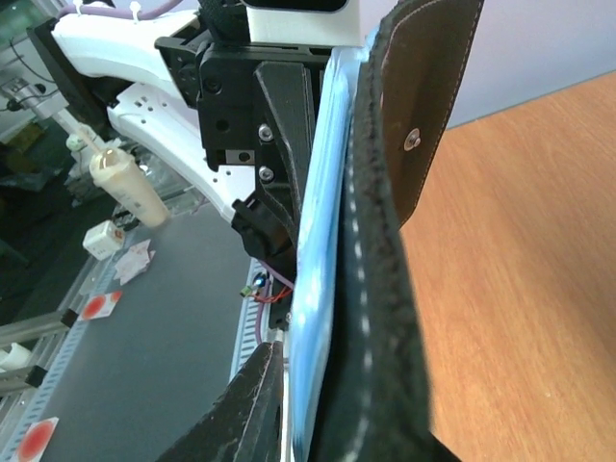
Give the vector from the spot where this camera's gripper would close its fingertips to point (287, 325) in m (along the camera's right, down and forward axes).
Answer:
(-0.024, 0.091, 0.390)

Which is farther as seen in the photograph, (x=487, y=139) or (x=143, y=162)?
(x=143, y=162)

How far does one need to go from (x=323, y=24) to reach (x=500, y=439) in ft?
1.133

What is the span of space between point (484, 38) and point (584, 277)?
0.436 meters

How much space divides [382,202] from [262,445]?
0.148 feet

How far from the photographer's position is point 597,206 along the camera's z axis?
1.410 ft

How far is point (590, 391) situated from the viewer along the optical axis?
12.35 inches

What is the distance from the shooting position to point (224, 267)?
0.637 m

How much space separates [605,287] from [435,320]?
0.164 m

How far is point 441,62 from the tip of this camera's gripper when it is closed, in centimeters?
9.6

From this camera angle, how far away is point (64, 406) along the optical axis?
0.561m

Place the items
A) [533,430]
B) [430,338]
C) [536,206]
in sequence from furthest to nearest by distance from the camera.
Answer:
[536,206] → [430,338] → [533,430]

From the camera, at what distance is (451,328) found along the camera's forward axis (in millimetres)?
402

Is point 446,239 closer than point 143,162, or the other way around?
point 446,239

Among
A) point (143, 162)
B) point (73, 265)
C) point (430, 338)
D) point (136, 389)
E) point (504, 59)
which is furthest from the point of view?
point (73, 265)

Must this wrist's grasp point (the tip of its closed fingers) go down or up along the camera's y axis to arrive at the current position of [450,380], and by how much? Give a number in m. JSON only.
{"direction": "down", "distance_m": 0.114}

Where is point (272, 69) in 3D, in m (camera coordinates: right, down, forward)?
(-0.013, -0.062, 0.147)

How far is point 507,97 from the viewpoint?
2.238ft

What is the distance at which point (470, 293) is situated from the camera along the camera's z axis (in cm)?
42.1

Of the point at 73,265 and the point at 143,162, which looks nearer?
the point at 143,162

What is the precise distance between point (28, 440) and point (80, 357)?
4.97 inches

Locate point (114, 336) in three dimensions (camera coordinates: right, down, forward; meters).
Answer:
(-0.320, 0.181, 0.629)

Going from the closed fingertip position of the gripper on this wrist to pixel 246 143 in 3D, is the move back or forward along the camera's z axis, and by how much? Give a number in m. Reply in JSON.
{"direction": "forward", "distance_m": 0.091}

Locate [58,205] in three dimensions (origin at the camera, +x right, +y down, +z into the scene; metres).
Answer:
(-2.583, -0.238, 3.919)

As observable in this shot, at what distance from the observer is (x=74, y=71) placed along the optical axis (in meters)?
0.401

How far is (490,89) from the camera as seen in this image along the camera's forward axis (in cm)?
67.4

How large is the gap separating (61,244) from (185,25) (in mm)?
3487
